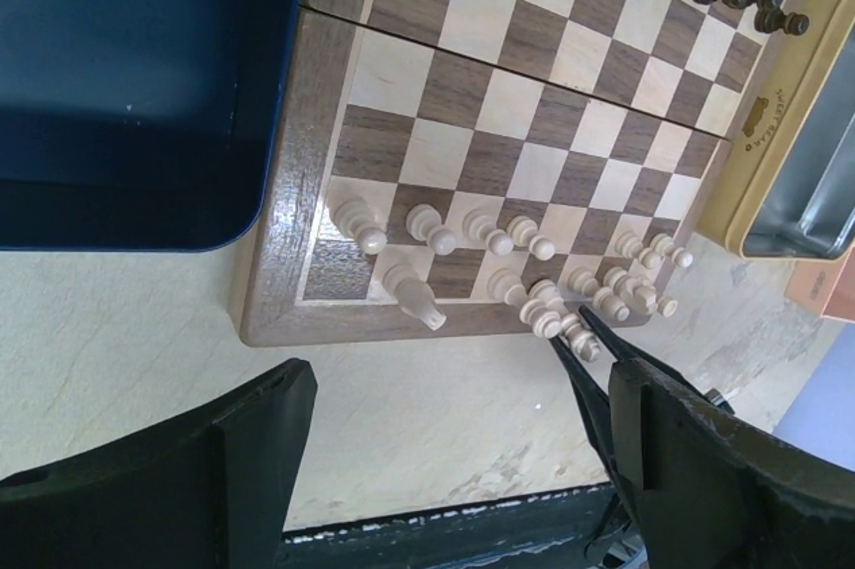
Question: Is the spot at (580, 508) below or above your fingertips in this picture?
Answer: below

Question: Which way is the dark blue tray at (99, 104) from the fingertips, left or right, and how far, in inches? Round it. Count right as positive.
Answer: -5

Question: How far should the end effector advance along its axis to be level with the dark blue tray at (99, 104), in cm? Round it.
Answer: 10

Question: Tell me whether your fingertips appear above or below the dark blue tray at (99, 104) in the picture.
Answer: below

